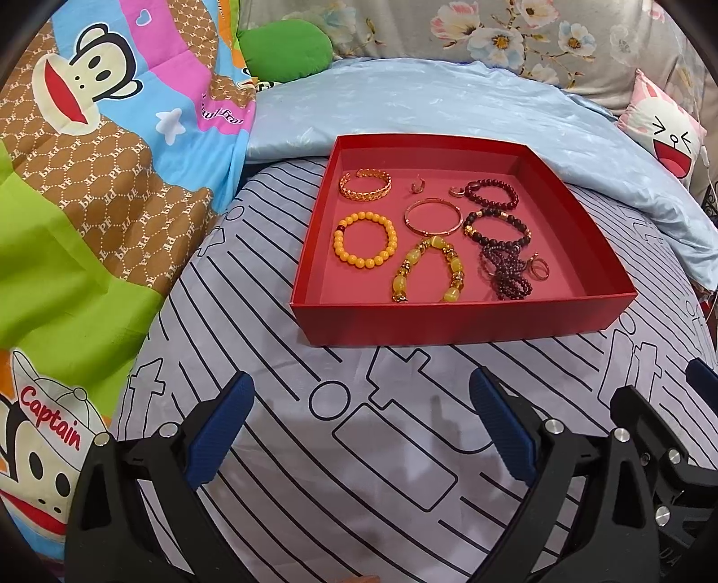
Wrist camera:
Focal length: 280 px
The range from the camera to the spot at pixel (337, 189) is 27.9 cm.
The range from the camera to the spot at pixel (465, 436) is 13.7 cm.
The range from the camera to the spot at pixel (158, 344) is 18.7 cm.
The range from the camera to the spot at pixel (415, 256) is 21.4 cm.
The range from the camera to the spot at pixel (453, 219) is 25.0 cm.
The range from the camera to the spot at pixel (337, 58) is 75.7 cm.
